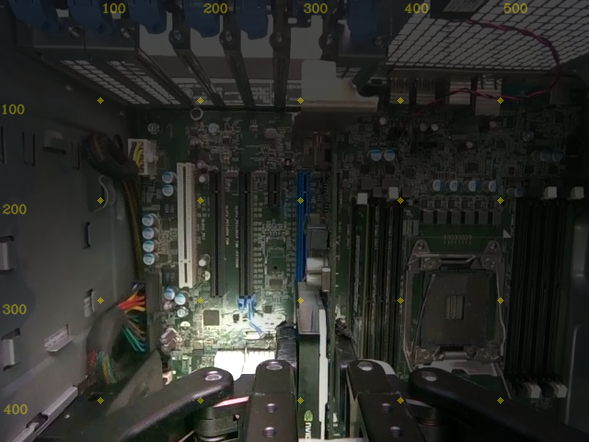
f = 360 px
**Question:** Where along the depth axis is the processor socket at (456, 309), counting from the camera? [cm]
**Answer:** 27 cm

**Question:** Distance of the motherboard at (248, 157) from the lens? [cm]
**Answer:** 26 cm

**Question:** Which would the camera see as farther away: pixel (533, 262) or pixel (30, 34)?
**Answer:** Pixel (533, 262)

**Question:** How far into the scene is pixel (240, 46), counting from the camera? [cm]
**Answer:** 15 cm

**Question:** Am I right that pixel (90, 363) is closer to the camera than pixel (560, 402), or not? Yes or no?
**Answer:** Yes

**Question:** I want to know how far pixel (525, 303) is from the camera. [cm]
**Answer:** 27 cm

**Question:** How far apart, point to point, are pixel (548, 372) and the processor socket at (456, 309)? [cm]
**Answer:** 9 cm

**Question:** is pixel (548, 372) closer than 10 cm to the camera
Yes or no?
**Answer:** No

